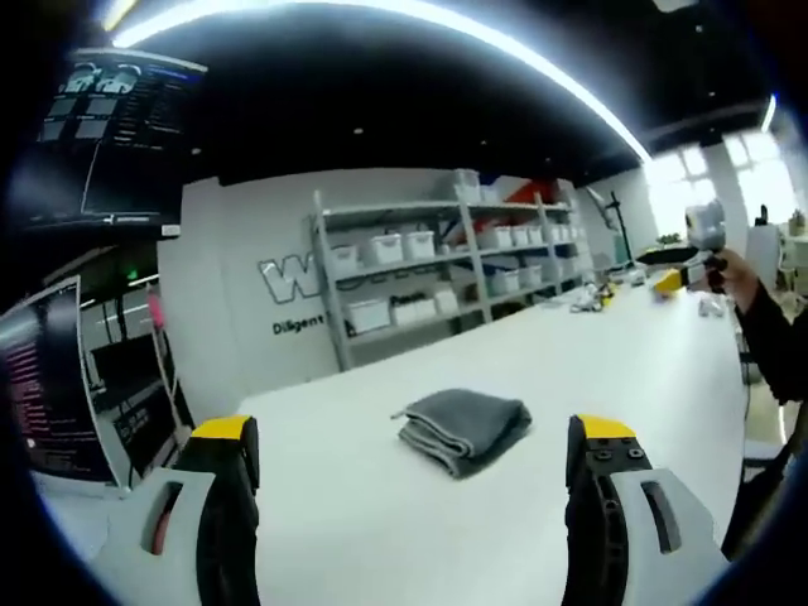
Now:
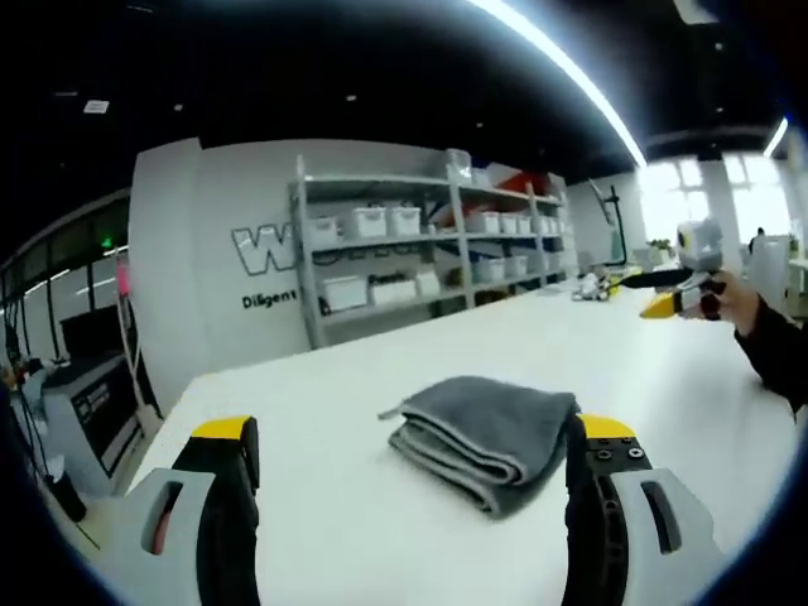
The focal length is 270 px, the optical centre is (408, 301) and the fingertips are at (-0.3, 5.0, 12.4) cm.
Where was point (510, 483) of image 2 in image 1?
[465, 455]
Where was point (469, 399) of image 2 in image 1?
[450, 404]
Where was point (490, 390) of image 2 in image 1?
[465, 398]
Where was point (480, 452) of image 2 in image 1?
[449, 437]
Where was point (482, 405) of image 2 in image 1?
[458, 408]
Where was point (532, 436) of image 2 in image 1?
[482, 426]
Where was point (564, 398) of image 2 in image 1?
[514, 402]
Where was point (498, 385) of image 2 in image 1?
[472, 395]
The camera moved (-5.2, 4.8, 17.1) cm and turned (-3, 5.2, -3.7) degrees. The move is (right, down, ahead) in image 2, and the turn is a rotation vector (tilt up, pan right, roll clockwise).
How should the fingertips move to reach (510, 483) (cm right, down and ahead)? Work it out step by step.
Match in image 1: (465, 455)
Lens distortion: too large to triangulate
Estimated depth ≈ 19.1 cm
Right of the camera ≈ 9.2 cm
Down from the camera ≈ 16.6 cm
Offset = (right, down, depth) - fingertips = (9.2, 16.6, 19.1) - (-0.3, 5.0, 12.4) = (9.5, 11.6, 6.7) cm
Between the fingers? no
